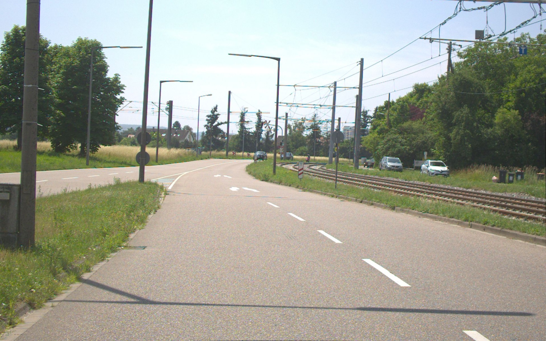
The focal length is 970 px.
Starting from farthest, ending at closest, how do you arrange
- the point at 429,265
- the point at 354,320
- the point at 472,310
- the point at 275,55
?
the point at 275,55
the point at 429,265
the point at 472,310
the point at 354,320

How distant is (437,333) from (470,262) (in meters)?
6.09

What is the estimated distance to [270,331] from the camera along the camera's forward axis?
27.6ft

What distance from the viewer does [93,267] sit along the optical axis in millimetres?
12406

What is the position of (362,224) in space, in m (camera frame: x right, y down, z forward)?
(2.09, 1.31, 22.25)

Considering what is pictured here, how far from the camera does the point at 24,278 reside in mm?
9998

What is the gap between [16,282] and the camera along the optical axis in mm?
9728

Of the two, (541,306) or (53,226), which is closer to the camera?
(541,306)

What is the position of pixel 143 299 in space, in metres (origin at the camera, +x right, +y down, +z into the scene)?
(-1.33, 1.37, 10.11)

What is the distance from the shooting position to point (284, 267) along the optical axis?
1337 cm

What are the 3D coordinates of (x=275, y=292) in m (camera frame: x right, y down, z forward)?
(0.05, 1.38, 10.77)

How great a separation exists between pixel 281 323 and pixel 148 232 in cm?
1031

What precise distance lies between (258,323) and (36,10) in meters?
6.59

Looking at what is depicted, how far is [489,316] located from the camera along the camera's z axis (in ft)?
30.9

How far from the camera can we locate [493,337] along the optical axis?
8274mm

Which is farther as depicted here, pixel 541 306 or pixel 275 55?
pixel 275 55

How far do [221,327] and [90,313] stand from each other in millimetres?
1498

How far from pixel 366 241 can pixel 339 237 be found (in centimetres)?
74

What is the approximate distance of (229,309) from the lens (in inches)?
374

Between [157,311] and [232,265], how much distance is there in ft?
13.4

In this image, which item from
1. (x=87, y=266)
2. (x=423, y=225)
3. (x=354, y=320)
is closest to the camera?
(x=354, y=320)

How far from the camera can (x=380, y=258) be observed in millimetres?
14746

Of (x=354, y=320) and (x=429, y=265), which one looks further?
(x=429, y=265)
